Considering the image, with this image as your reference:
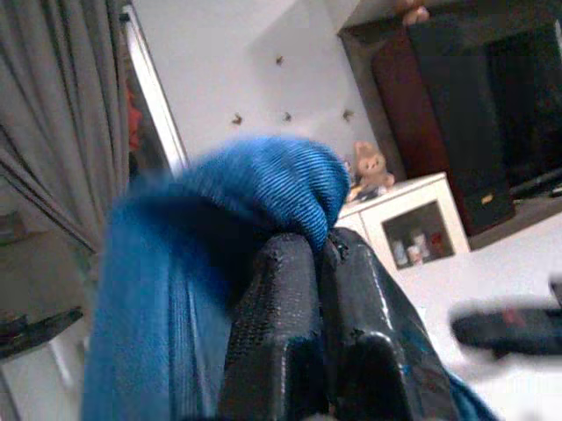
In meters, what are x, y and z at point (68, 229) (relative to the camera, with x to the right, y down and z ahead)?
(-0.733, 0.066, 1.226)

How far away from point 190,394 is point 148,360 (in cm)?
1.4

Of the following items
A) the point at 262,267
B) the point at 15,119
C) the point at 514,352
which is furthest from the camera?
the point at 15,119

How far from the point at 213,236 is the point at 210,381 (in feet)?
0.122

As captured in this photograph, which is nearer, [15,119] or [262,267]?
[262,267]

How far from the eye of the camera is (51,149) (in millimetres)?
1223

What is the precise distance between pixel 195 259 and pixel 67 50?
1.477 m

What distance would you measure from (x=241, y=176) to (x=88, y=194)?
1331 millimetres

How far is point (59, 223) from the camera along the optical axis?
1.225m

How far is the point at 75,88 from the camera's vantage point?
1.250 meters

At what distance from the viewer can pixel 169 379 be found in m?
0.087

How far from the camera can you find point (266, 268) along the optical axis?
7.6 centimetres

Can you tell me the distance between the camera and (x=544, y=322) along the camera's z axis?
0.244 m

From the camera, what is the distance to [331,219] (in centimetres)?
9.3

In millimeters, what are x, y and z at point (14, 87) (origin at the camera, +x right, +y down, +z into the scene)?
(-876, -405, 1174)

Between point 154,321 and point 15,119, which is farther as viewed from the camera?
point 15,119

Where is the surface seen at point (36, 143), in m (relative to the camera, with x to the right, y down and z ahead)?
(-0.825, -0.226, 1.202)

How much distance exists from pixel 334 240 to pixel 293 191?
17 mm

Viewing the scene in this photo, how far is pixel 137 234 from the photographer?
0.331 ft

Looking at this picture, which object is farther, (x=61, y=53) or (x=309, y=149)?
(x=61, y=53)

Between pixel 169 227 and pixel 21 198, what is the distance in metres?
1.364

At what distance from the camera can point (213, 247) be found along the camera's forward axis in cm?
10.2

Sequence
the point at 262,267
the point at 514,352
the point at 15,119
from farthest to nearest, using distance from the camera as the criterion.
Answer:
the point at 15,119 > the point at 514,352 > the point at 262,267
